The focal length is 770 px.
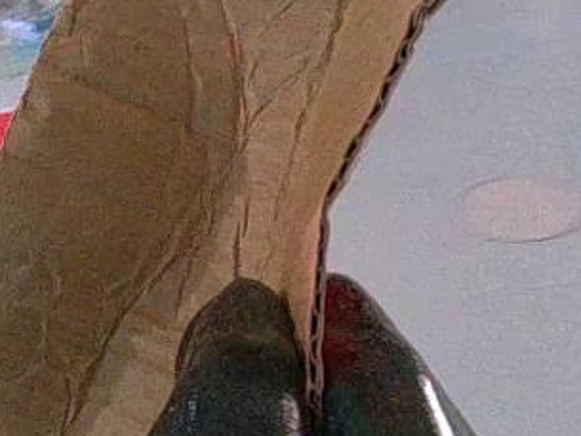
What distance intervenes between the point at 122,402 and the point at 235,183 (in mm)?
44

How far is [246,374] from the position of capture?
66 mm

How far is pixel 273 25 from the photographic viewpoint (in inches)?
5.60

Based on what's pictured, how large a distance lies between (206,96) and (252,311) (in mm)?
75

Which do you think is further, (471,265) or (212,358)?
(471,265)

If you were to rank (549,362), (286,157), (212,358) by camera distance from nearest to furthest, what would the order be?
(212,358) → (286,157) → (549,362)

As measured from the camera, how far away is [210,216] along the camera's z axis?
0.141 metres

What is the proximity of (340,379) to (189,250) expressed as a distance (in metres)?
0.074

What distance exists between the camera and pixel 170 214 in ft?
0.465

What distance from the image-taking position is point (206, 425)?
61 mm

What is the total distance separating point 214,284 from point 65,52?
53mm

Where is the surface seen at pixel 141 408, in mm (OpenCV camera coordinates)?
(-26, 33, 130)

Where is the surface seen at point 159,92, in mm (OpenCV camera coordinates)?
(-25, -24, 144)

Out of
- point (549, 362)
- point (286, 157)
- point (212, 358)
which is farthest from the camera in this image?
point (549, 362)

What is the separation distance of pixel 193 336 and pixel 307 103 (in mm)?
70

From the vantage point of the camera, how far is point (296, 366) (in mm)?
71

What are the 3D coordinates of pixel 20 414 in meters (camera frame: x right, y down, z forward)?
(-0.047, 0.034, 0.128)

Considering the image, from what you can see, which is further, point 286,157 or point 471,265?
point 471,265

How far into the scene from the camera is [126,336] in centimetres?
13.5

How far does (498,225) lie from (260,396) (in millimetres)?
248

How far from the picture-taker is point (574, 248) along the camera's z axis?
281 mm

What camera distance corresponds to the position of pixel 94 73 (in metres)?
0.143
